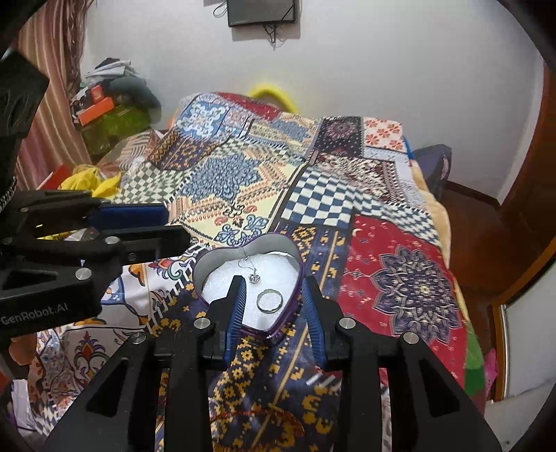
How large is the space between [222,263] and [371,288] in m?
0.15

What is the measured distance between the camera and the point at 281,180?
0.30 m

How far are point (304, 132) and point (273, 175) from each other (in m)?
0.38

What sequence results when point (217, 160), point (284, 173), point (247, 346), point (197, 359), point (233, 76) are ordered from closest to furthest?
point (197, 359), point (247, 346), point (284, 173), point (217, 160), point (233, 76)

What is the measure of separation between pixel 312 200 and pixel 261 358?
20.3cm

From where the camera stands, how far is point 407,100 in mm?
922

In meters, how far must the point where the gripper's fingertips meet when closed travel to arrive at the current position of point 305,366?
0.08

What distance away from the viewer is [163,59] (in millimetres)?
1029

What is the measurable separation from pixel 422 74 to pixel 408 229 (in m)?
1.24

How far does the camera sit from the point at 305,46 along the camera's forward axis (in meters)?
0.88

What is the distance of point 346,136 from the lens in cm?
54.7

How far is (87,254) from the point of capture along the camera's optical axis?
62 millimetres

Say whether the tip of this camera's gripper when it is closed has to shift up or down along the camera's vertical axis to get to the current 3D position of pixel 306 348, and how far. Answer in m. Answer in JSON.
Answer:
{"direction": "down", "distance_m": 0.060}

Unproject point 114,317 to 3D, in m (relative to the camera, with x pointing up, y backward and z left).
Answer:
(-0.089, -0.163, 0.159)

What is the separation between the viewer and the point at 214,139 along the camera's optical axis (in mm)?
503

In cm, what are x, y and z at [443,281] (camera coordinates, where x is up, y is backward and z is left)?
(-6.0, -18.3, -19.9)

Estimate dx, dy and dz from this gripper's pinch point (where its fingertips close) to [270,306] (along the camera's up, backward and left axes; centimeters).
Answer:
(-2.4, -3.3, 0.2)

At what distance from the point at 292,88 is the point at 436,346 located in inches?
54.07

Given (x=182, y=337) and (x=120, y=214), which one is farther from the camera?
(x=120, y=214)

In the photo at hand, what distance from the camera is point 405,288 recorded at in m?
0.17

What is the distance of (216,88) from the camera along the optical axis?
1.19 metres

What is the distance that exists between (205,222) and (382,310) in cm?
22.4

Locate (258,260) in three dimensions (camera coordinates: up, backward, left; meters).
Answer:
(-0.029, -0.204, 0.012)

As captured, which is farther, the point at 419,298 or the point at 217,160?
the point at 217,160

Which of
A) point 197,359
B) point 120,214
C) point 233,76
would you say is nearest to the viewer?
point 197,359

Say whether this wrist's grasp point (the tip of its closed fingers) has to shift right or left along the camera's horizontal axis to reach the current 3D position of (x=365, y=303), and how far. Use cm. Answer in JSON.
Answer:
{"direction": "right", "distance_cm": 8.5}

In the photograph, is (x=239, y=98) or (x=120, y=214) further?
(x=239, y=98)
